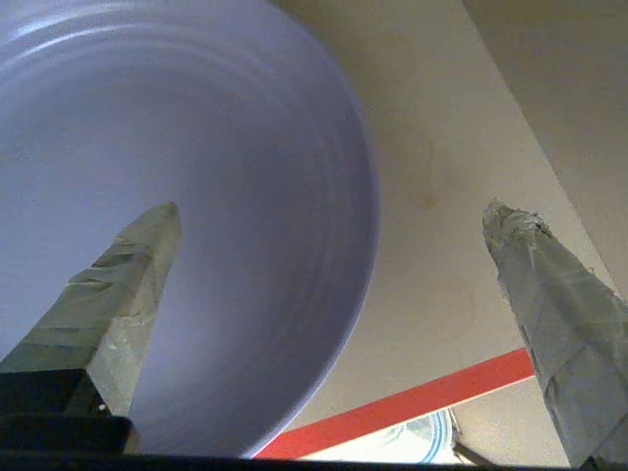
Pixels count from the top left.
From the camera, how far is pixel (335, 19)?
19.6 cm
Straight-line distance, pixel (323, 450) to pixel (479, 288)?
8.2 cm
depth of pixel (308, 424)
14.7 cm
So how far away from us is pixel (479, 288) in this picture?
16.1 cm
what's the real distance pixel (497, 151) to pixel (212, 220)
12.0 cm
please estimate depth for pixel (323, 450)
14.4 cm
